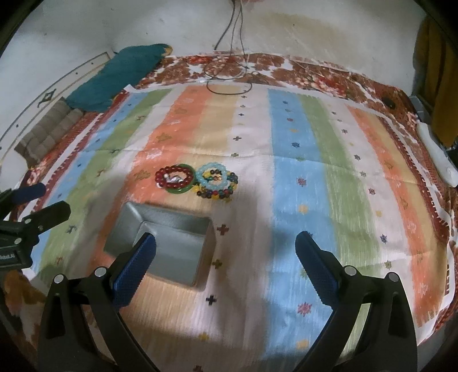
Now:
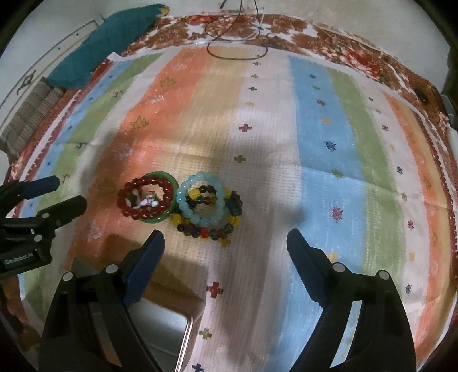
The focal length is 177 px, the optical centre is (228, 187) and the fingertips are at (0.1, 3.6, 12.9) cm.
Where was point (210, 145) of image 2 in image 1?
[215, 148]
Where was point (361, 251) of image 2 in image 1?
[326, 205]
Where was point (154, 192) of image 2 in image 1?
[178, 175]
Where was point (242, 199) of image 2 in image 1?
[237, 176]
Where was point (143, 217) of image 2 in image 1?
[172, 190]
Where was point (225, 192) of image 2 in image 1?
[227, 172]
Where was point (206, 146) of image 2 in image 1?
[213, 149]
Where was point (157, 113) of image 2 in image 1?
[176, 131]
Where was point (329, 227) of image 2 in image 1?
[297, 189]
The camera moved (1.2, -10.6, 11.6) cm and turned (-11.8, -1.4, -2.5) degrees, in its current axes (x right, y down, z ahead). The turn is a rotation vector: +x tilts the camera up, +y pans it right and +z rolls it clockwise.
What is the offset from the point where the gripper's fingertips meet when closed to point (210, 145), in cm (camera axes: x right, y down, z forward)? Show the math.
Same point in image 1: (215, 148)
Lens distortion: small
Without the rotation = (215, 148) rotated by (11.8, 1.4, 2.5) degrees = (221, 107)
Shift in y = 107 - 145 = -38 px
Pixels from centre = 107 - 187 = -80 px
Depth = (focal length * move down - pixels from centre * move ahead) / shift = (177 * (-10.6) - (-80) * 11.6) / (-38) = (-1876.2 - (-928)) / (-38) = -948.2 / (-38) = 25.0 cm
Right of the camera ~ -2.6 cm
Down from the camera ~ -6.1 cm
Offset = (right, down, depth) - fingertips = (-2.6, -6.1, 25.0) - (0.1, 3.6, 12.9) = (-2.7, -9.7, 12.1) cm
If I closed now, would that point be between the fingertips? no
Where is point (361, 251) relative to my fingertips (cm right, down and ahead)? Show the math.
Same point in image 1: (326, 205)
Lens distortion: too large to triangulate
Depth ~ 17.7 cm
Right of the camera ~ 18.0 cm
Down from the camera ~ 8.7 cm
Offset = (right, down, depth) - fingertips = (18.0, 8.7, 17.7) - (0.1, 3.6, 12.9) = (17.9, 5.1, 4.8) cm
If I closed now, would that point be between the fingertips? no
